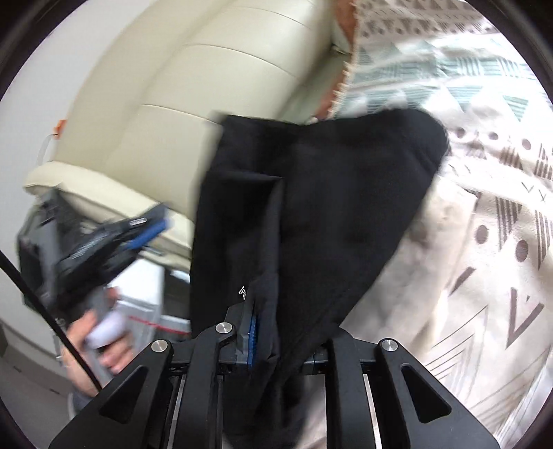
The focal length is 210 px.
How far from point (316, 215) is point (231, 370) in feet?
0.30

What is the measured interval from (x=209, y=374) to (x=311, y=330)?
1.86 inches

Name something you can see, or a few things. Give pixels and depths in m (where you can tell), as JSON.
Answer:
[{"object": "black garment", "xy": [310, 207], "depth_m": 0.130}, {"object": "bedspread", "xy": [484, 242]}]

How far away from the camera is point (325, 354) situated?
8.1 centimetres

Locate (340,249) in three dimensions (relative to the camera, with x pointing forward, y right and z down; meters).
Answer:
(0.108, 0.031, 0.007)

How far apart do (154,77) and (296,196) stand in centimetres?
44.7

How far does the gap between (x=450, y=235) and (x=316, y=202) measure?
102 millimetres

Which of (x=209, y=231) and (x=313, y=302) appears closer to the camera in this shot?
(x=313, y=302)

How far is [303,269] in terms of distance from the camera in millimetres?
111

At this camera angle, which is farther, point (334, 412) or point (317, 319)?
point (317, 319)

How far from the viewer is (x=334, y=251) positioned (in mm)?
108

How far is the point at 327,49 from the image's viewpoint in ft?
1.22

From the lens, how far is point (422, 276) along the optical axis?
131mm

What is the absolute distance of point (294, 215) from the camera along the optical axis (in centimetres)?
13.4

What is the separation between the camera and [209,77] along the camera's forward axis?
0.33 m

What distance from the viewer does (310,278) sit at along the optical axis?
0.349 feet

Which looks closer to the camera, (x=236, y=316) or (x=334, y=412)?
(x=334, y=412)

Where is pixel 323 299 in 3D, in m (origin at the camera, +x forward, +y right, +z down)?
(0.097, 0.020, 0.029)
